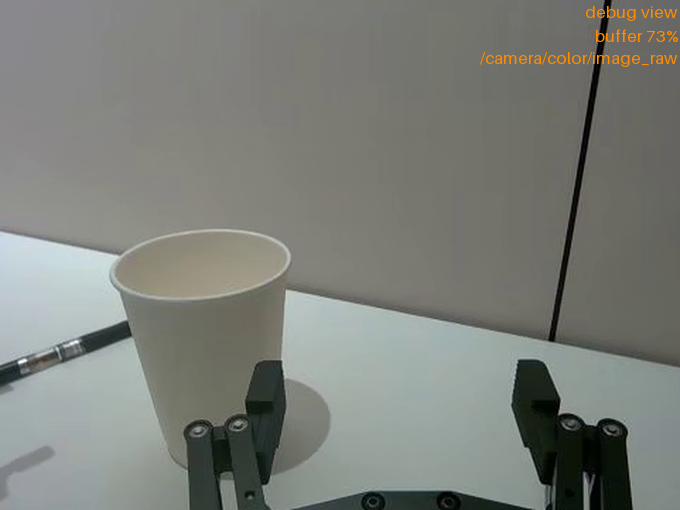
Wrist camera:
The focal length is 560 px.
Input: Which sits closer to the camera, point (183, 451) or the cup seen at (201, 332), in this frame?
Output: cup seen at (201, 332)
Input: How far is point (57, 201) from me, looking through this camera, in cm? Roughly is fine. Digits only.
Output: 59
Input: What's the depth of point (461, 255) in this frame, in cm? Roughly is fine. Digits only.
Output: 43
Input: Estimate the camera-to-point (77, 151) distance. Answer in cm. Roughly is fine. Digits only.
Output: 55
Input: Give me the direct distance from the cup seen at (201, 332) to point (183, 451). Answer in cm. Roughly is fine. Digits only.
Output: 8
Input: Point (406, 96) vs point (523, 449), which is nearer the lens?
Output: point (523, 449)
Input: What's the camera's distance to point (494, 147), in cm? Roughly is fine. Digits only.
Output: 39
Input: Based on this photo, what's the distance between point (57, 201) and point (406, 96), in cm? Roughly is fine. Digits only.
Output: 40
